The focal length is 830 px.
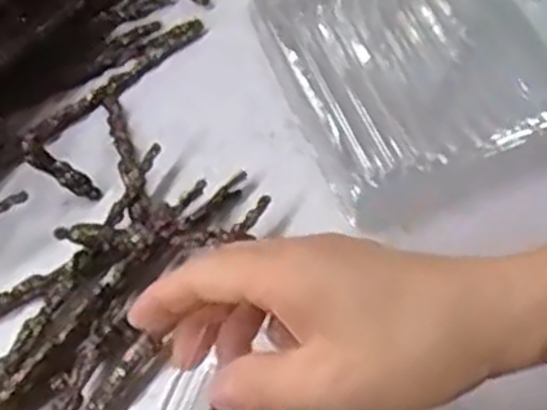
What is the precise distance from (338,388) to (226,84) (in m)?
0.262

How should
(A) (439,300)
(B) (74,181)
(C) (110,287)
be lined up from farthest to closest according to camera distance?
(B) (74,181), (C) (110,287), (A) (439,300)

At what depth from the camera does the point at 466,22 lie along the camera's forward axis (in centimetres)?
49.9

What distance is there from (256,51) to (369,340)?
274 millimetres

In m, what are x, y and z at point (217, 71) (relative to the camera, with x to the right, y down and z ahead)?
(-0.034, -0.083, 0.519)

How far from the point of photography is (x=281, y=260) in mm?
310

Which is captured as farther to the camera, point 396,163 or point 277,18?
point 277,18

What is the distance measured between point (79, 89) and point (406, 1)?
0.684 feet

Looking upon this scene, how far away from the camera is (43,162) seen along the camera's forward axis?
1.517 ft

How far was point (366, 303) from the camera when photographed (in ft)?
0.973

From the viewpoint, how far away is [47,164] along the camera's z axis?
0.463 m

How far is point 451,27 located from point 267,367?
10.81 inches

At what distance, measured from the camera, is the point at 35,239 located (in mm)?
466

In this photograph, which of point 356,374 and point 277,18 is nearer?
point 356,374

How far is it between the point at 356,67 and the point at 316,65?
0.079 ft

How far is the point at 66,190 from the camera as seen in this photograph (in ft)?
1.556

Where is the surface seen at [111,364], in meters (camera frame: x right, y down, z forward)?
(-0.076, 0.076, 0.418)

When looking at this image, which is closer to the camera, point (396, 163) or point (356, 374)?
point (356, 374)

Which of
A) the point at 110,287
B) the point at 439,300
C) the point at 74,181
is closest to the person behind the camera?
the point at 439,300

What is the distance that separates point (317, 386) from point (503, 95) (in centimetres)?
24.2

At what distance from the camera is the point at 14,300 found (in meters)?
0.444

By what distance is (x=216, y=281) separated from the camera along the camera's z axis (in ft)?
1.063

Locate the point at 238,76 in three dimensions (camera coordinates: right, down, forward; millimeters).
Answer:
(-21, -79, 516)
